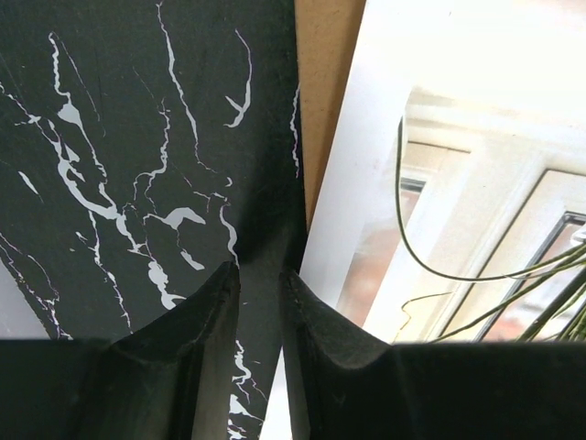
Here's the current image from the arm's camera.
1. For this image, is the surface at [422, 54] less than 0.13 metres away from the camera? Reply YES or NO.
YES.
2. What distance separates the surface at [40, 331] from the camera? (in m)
0.200 metres.
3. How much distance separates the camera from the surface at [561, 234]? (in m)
0.120 metres.
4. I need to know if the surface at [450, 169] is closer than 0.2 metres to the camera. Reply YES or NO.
YES.
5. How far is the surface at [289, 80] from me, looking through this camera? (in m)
0.110 metres.
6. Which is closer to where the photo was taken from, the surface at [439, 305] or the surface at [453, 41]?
The surface at [453, 41].
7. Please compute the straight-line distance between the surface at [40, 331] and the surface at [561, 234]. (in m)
0.234 metres.
